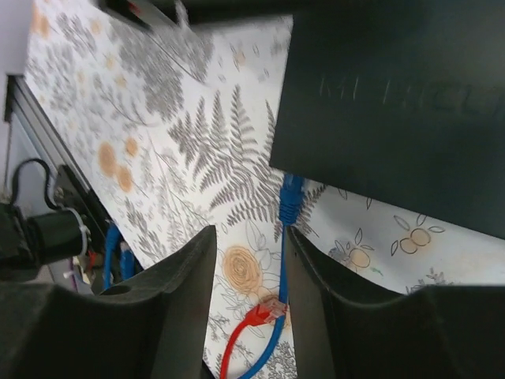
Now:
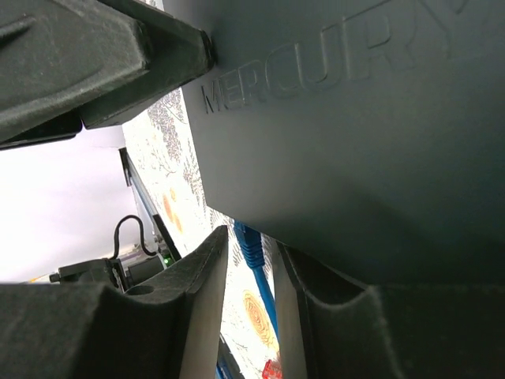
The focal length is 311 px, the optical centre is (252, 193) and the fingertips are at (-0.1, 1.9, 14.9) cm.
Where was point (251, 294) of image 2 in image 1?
[242, 250]
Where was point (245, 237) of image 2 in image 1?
[291, 195]
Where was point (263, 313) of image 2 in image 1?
[254, 266]
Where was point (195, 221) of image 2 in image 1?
[169, 179]
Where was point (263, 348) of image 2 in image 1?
[238, 297]
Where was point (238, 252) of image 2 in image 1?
[242, 211]
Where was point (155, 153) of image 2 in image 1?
[113, 98]
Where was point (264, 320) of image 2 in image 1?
[254, 272]
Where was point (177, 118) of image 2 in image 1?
[191, 76]
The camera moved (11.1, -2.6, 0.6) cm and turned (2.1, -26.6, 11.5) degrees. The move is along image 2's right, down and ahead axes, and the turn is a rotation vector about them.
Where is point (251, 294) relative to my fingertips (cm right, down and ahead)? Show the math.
Match in image 1: (242, 250)
Lens distortion: small
Without the rotation = (242, 250) rotated by (-2.1, 26.6, -11.5) degrees = (410, 254)
Parallax in x = 410 - 251 = 159 px
Pixels from centre = 410 - 252 = 158 px
Depth = (focal length × move right - pixels from centre × move ahead) / parallax = (311 × 11.1 - 158 × 0.6) / 159 = (3452.1 - 94.8) / 159 = 3357.3 / 159 = 21.1 cm
Right of the camera = (x - centre x) × depth / focal length = (251 - 252) × 21.1 / 311 = -0.1 cm
Down from the camera = (y - centre y) × depth / focal length = (294 - 193) × 21.1 / 311 = 6.9 cm
From the fingertips = (right, down, depth) - fingertips = (-0.1, 6.9, 21.1) - (-0.1, 1.9, 14.9) = (0.0, 5.0, 6.2) cm
Between the fingers? no
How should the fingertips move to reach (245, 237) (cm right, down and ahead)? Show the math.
Match in image 1: (291, 195)
Lens distortion: small
Without the rotation = (291, 195) rotated by (-2.1, 26.6, -11.5) degrees = (459, 182)
Parallax in x = 459 - 245 = 214 px
Pixels from centre = 459 - 252 = 207 px
Depth = (focal length × move right - pixels from centre × move ahead) / parallax = (311 × 11.1 - 207 × 0.6) / 214 = (3452.1 - 124.2) / 214 = 3327.9 / 214 = 15.6 cm
Right of the camera = (x - centre x) × depth / focal length = (245 - 252) × 15.6 / 311 = -0.4 cm
Down from the camera = (y - centre y) × depth / focal length = (237 - 193) × 15.6 / 311 = 2.2 cm
From the fingertips = (right, down, depth) - fingertips = (-0.4, 2.2, 15.6) - (-0.1, 1.9, 14.9) = (-0.3, 0.3, 0.7) cm
Between the fingers? yes
